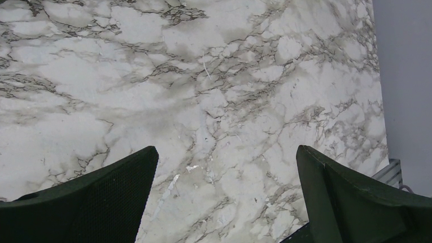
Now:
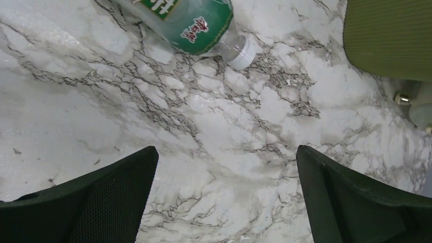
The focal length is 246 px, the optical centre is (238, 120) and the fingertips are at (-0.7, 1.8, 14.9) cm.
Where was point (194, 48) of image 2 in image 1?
out of view
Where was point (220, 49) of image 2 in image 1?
out of view
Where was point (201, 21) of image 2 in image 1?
out of view
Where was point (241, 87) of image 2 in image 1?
[80, 18]
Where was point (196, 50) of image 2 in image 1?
out of view
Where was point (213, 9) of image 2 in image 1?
out of view
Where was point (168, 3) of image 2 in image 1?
out of view
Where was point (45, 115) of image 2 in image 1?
out of view
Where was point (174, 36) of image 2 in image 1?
out of view
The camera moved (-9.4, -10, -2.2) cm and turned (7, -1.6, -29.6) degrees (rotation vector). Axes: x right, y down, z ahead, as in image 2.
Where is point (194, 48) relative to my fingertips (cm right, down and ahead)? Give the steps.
Match in image 1: out of view, so can't triangulate
Depth ≈ 20.2 cm
Right of the camera = (x − centre x) × depth ÷ focal length = (194 − 238) × 20.2 ÷ 246 = -3.6 cm
Down from the camera = (y − centre y) × depth ÷ focal length = (48 − 120) × 20.2 ÷ 246 = -5.9 cm
From the fingertips = (right, down, depth) − fingertips = (-3.6, -5.9, 20.2) − (-0.7, 1.8, 14.9) = (-2.9, -7.7, 5.3) cm
Would the fingertips close on that exact spot? no
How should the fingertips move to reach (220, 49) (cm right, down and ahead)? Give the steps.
Match in image 1: out of view, so can't triangulate
Depth ≈ 21.5 cm
Right of the camera = (x − centre x) × depth ÷ focal length = (220 − 238) × 21.5 ÷ 246 = -1.6 cm
Down from the camera = (y − centre y) × depth ÷ focal length = (49 − 120) × 21.5 ÷ 246 = -6.2 cm
From the fingertips = (right, down, depth) − fingertips = (-1.6, -6.2, 21.5) − (-0.7, 1.8, 14.9) = (-0.9, -8.0, 6.6) cm
Would the fingertips close on that exact spot? no
